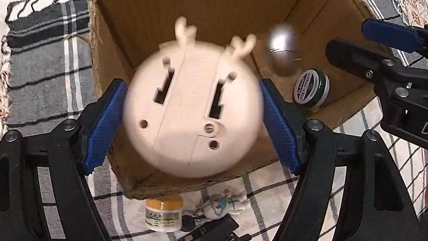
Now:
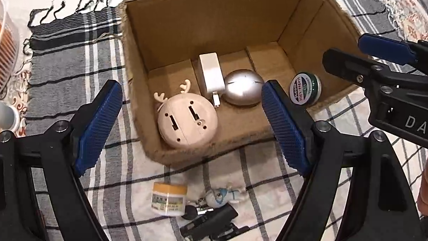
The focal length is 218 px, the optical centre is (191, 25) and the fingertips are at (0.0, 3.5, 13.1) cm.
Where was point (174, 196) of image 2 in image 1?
[169, 212]
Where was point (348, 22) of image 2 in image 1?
[364, 10]
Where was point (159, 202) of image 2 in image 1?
[153, 219]
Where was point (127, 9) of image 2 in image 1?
[98, 0]
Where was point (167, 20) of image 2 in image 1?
[150, 11]
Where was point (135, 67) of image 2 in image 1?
[108, 64]
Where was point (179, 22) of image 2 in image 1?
[165, 12]
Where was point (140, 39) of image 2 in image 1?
[119, 32]
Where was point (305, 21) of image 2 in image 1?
[313, 8]
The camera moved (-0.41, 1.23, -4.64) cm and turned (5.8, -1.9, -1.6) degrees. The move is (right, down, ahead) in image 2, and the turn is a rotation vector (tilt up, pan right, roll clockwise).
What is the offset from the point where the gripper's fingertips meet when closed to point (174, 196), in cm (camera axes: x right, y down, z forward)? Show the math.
In image 1: (169, 212)
Lens distortion: too large to triangulate
Depth by eye ≈ 18.3 cm
Right of the camera ≈ -1.9 cm
Down from the camera ≈ 18.6 cm
From the fingertips = (right, down, depth) - fingertips = (-1.9, 18.6, 18.3) - (0.0, 3.5, 13.1) = (-1.9, 15.1, 5.2) cm
Would closing now pinch that exact spot? no
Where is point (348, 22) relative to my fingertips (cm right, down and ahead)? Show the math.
In image 1: (364, 10)
Lens distortion: too large to triangulate
Depth by eye ≈ 19.8 cm
Right of the camera ≈ 17.6 cm
Down from the camera ≈ -0.4 cm
From the fingertips = (right, down, depth) - fingertips = (17.6, -0.4, 19.8) - (0.0, 3.5, 13.1) = (17.6, -3.9, 6.7) cm
Would closing now pinch that exact spot? no
